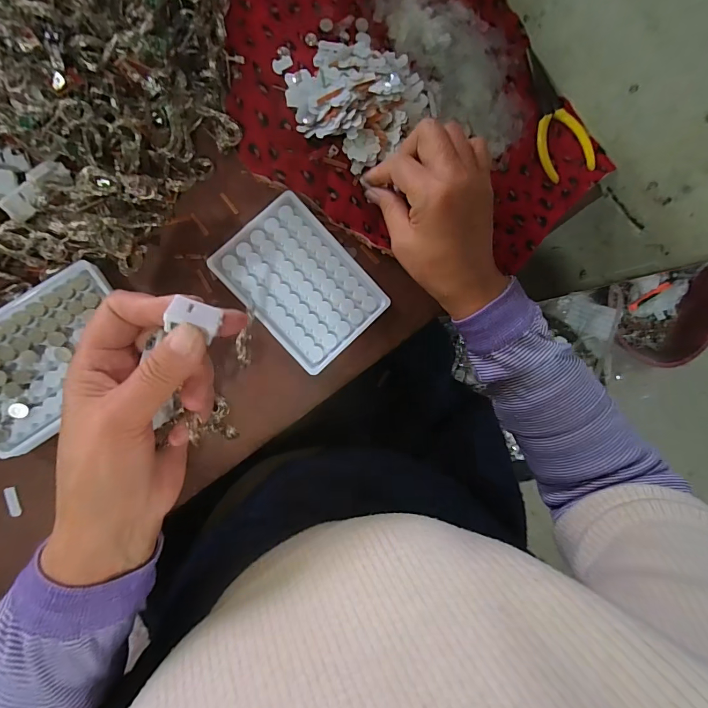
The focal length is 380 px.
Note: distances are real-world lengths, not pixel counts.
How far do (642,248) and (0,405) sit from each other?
1.938ft

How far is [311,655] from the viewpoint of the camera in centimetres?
20.3

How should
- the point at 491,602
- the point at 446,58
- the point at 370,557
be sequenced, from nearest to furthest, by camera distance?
1. the point at 491,602
2. the point at 370,557
3. the point at 446,58

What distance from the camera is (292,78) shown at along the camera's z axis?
321 millimetres

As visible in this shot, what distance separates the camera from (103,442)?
0.625 ft

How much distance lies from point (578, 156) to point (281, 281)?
0.998ft

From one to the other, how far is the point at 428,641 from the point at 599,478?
0.209 m

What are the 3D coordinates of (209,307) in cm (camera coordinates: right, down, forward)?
(-8.1, -2.6, 21.1)

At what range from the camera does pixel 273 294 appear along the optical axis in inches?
12.67

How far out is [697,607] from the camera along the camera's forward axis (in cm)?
19.8

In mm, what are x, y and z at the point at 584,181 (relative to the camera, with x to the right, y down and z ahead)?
(219, -163, 359)

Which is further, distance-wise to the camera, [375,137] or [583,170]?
[583,170]

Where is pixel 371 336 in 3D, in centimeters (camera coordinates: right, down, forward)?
(1.6, -1.6, 34.4)

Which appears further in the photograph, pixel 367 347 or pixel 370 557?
pixel 367 347

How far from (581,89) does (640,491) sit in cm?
34.7

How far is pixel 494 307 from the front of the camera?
0.292m

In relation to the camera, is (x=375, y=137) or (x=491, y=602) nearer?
(x=491, y=602)

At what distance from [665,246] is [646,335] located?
104.9cm

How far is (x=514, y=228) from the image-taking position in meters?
0.351

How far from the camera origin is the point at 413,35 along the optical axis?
334 mm

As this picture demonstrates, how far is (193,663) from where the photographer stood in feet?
0.719

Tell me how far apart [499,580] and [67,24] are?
1.494 feet

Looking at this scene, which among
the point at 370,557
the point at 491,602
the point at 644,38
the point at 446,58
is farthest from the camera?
the point at 446,58
